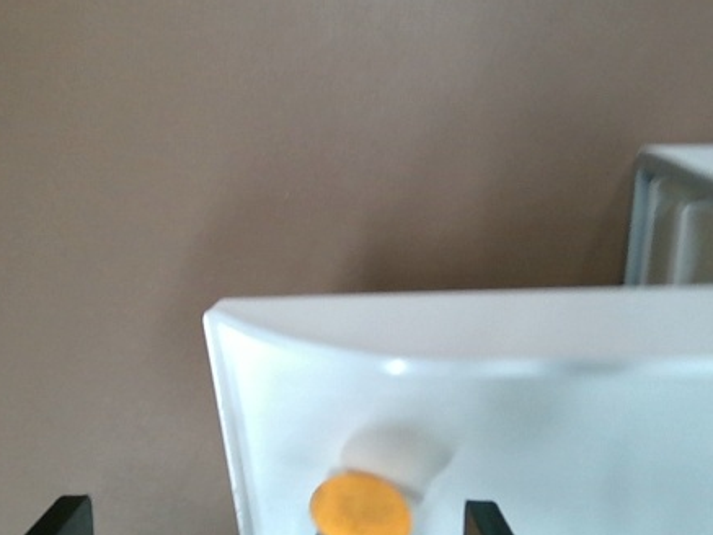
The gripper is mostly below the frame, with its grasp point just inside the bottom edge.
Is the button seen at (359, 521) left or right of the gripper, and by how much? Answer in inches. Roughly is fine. 1 in to the right
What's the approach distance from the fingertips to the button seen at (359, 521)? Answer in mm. 69 mm
